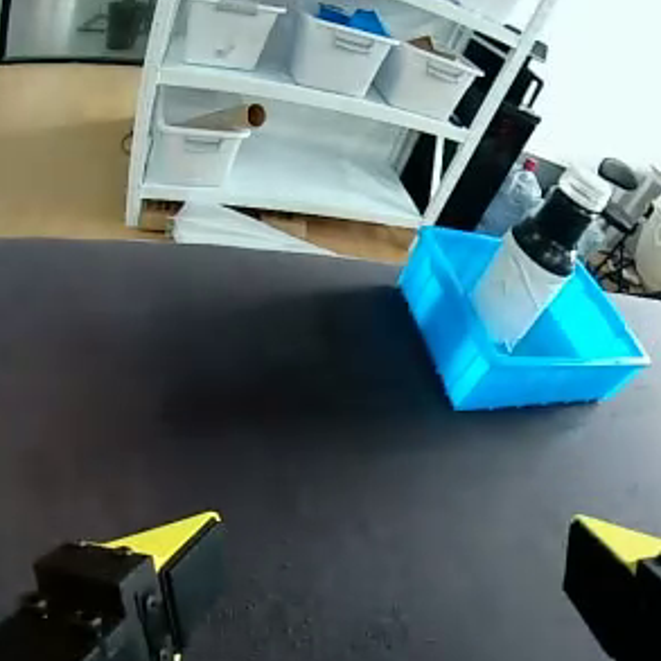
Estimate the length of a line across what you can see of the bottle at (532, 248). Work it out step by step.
Real size ~ 5.9 cm
Endpoints: (510, 232), (569, 274)
Size in the image = sqrt((569 - 510)**2 + (274 - 232)**2) = 72 px
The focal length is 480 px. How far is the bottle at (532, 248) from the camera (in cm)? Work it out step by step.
Distance = focal length * real size / size in the image = 480 * 5.9 / 72 = 39.3 cm
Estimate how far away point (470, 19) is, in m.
1.221
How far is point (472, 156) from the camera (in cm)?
176.9
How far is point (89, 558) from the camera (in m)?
0.064
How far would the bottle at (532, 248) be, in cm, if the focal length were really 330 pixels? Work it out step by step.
Distance = focal length * real size / size in the image = 330 * 5.9 / 72 = 27.0 cm
